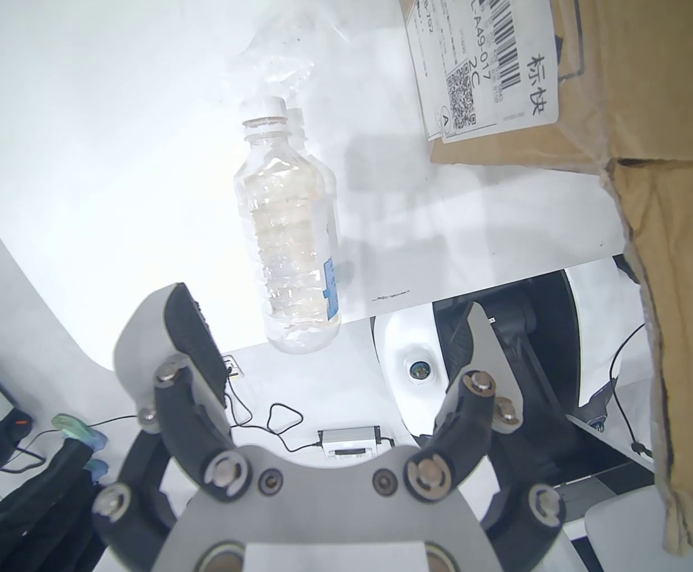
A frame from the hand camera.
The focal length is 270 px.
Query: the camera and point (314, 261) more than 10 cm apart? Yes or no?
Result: yes
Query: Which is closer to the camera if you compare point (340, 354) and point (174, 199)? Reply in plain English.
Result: Comparing point (340, 354) with point (174, 199), the nearer to the camera is point (174, 199).
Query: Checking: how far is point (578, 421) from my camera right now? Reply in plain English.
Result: Seen from the camera, point (578, 421) lies at a depth of 62.8 cm.
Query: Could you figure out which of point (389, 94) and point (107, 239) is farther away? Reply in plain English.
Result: Of point (389, 94) and point (107, 239), the one farther from the camera is point (107, 239).
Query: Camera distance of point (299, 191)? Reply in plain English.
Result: Measured from the camera, point (299, 191) is 18.9 cm away.
